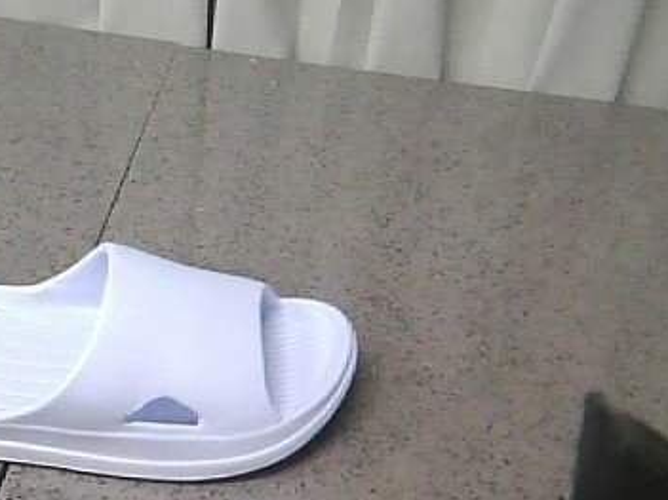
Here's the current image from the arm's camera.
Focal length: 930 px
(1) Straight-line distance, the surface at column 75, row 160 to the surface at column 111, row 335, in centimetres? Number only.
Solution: 23.5
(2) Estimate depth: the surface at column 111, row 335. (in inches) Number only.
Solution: 15.1
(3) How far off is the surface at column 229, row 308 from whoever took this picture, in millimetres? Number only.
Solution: 423
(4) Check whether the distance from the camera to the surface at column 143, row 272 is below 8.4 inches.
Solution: no
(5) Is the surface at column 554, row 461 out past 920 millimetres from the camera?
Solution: no
